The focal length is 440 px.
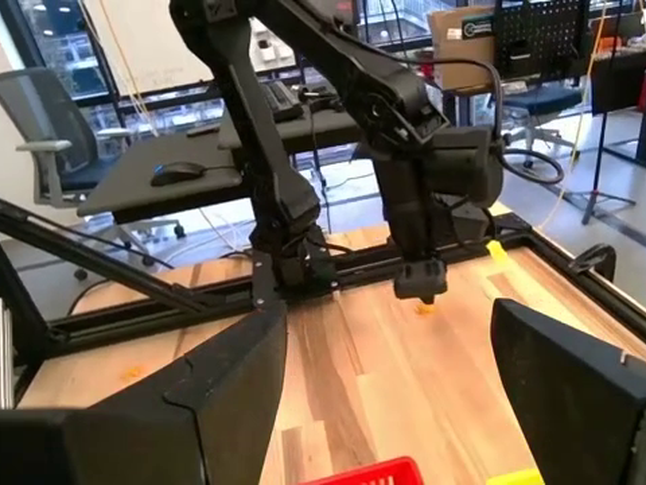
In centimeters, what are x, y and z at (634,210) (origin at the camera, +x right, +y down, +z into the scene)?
(177.6, -18.0, 234.6)

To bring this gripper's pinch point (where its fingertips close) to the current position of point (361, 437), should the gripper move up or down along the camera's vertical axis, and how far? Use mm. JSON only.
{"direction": "down", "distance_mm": 172}

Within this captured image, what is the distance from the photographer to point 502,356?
9.6cm

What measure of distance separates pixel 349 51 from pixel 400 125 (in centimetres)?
9.2

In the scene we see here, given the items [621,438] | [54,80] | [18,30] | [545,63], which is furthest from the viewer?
[18,30]

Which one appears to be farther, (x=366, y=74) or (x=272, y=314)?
(x=366, y=74)

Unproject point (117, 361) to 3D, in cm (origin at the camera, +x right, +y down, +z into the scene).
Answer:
(-27.0, 15.8, 59.6)

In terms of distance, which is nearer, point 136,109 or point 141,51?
point 141,51

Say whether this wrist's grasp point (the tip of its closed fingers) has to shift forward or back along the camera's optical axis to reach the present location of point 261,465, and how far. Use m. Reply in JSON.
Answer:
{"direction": "back", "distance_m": 0.021}

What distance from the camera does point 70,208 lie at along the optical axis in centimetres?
262.7

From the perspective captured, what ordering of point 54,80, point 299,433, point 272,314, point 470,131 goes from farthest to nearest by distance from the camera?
1. point 54,80
2. point 299,433
3. point 470,131
4. point 272,314

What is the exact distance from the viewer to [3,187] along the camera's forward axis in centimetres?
300.4

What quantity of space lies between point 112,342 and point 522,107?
3105mm

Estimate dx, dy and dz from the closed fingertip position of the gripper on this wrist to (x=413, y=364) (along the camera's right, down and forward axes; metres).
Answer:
(0.087, 0.122, 0.388)

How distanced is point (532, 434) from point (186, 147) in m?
1.29

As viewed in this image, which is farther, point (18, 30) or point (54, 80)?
point (18, 30)

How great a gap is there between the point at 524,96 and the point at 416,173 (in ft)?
10.03

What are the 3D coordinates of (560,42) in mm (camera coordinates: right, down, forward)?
(1147, -965, 2012)

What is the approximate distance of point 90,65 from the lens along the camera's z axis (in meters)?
3.09

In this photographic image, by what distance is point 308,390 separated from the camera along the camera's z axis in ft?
1.61

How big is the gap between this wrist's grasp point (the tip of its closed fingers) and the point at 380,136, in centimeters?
34.0

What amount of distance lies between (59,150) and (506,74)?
7.502ft

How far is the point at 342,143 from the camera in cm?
99.9

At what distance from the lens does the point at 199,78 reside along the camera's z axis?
294.4cm

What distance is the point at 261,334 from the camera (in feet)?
0.28

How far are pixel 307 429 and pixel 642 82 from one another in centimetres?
355.8

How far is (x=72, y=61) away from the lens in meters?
3.07
